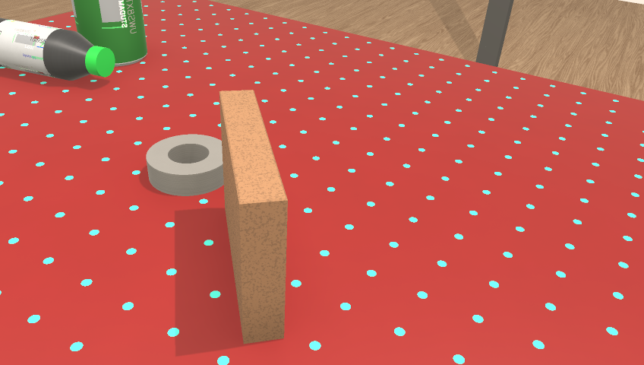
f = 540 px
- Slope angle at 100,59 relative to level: 89 deg
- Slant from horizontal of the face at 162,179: 90 deg
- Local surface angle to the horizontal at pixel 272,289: 90 deg
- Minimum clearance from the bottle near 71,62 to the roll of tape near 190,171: 165 mm
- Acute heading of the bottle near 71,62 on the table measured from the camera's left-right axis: 19 deg
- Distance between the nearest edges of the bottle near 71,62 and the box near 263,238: 256 mm
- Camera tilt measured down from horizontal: 33 deg
